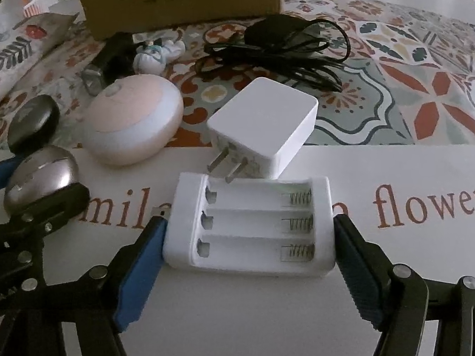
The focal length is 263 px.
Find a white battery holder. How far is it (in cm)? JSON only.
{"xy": [253, 227], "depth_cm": 11.3}
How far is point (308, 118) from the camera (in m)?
0.140
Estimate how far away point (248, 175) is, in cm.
13.8
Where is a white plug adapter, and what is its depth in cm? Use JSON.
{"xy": [270, 129], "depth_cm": 13.2}
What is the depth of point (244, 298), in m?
0.103
